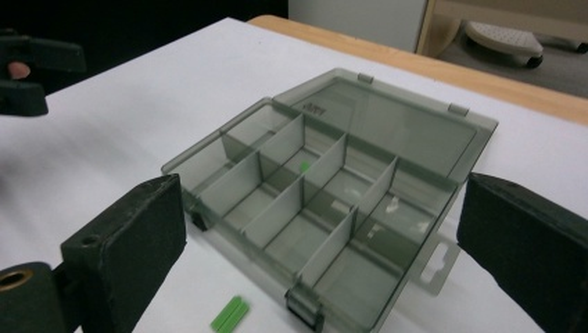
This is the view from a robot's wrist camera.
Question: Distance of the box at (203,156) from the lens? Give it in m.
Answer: Somewhere near 0.272 m.

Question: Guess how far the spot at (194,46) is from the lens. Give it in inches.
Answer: It's about 19.5 in away.

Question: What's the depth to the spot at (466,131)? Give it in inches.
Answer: Estimated at 12.2 in.

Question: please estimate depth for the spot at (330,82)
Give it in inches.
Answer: It's 14.8 in away.

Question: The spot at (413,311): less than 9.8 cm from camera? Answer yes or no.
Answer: no

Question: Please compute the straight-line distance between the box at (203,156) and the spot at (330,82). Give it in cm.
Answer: It's about 19.0 cm.

